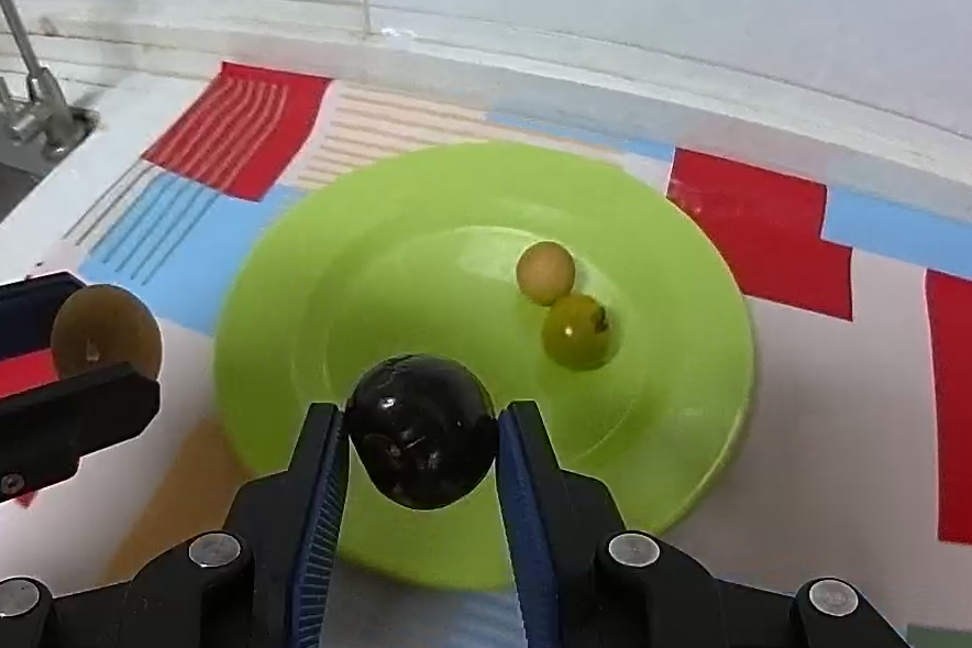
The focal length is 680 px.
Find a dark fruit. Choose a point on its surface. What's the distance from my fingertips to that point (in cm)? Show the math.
Where the fingertips would meet: at (427, 426), depth ≈ 12.9 cm
Dark fruit: at (420, 424), depth ≈ 11.1 cm
Forward = object depth − fingertip depth = 11.1 − 12.9 = -1.8 cm
Right of the fingertips ≈ -0.1 cm
Down from the fingertips ≈ -0.6 cm
Total distance = √(forward² + right² + down²) = √((-1.8)² + (-0.1)² + (-0.6)²) = 1.9 cm
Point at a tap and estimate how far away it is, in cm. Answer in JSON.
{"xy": [47, 116], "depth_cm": 41.9}
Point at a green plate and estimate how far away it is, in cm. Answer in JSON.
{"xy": [396, 260], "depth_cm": 31.0}
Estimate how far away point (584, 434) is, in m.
0.243
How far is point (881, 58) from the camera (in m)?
0.271
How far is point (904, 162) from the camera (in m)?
0.285
